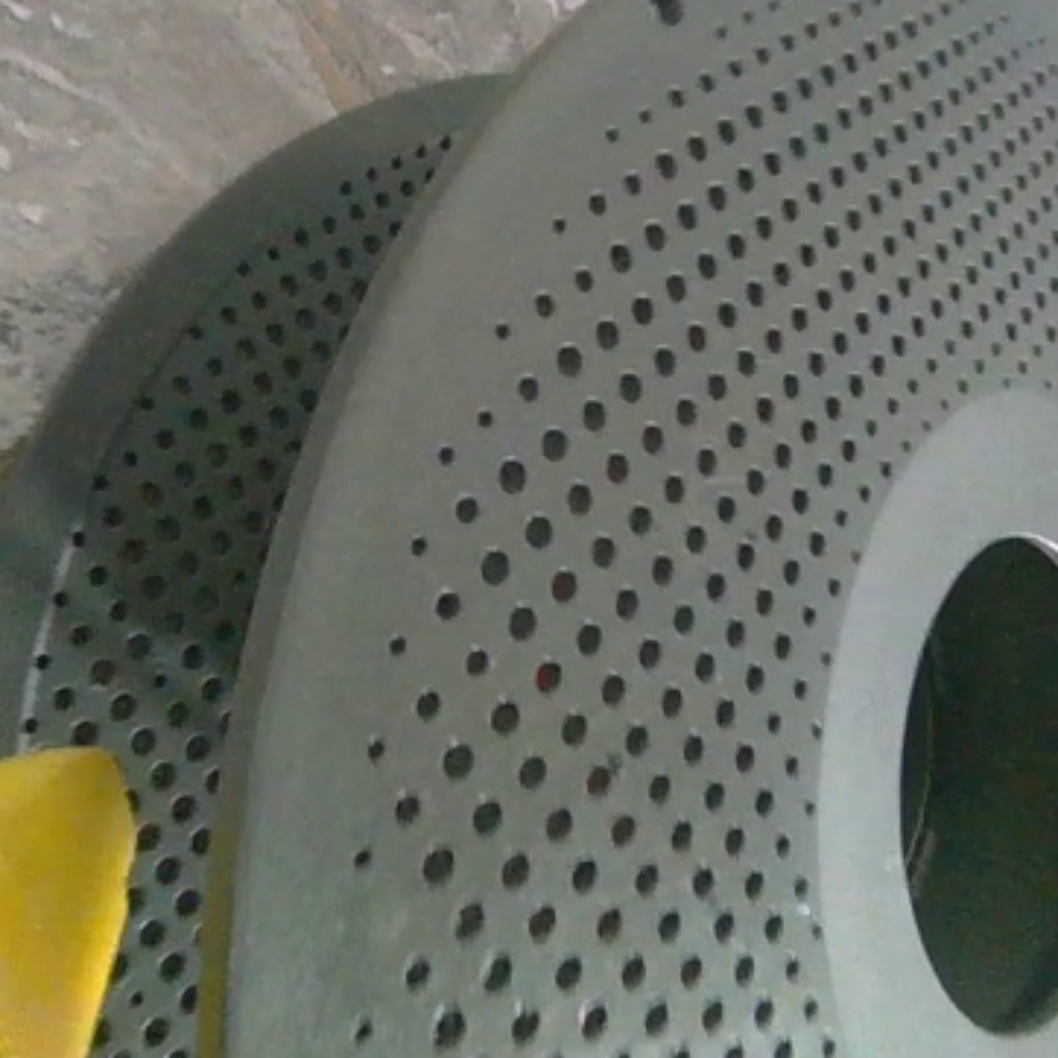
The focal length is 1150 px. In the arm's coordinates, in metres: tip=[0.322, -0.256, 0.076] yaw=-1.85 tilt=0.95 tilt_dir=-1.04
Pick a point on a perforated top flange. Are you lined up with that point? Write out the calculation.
Perforated top flange: pixel (691, 547)
Spot straight below the gripper: (603, 804)
Error right in the picture: about 0.003 m
Error up in the picture: about 0.021 m
Picture right, in the arm's axes = (cos(yaw), sin(yaw)) = (cos(-1.85), sin(-1.85)) = (-0.276, -0.961)
Picture up, in the arm's axes = (-sin(yaw), cos(yaw)) = (0.961, -0.276)
Move = error right * picture right + error up * picture up = 0.003 * (-0.276, -0.961) + 0.021 * (0.961, -0.276) = (0.019, -0.009) m
New position = tip + move = (0.322, -0.256) + (0.019, -0.009) = (0.341, -0.265) m
Distance to move = sqrt(0.019^2 + (-0.009)^2) = 0.021 m
Lined up (within 0.02 m)? 0.021 >= 0.02, so no
